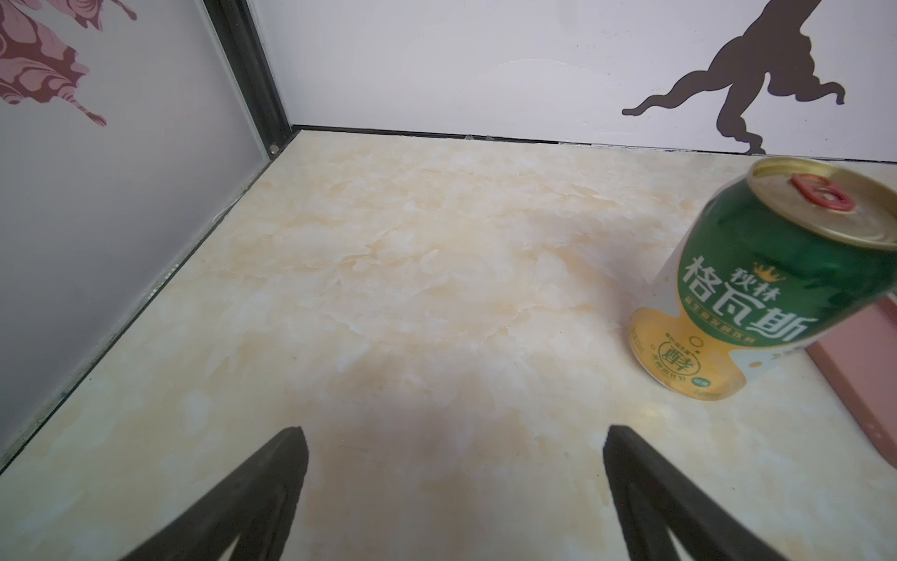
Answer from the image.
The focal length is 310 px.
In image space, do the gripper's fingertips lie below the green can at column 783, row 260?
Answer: yes
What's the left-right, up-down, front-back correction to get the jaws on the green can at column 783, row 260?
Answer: 125 mm to the right, 37 mm up, 44 mm forward
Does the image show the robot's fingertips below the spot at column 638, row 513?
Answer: no
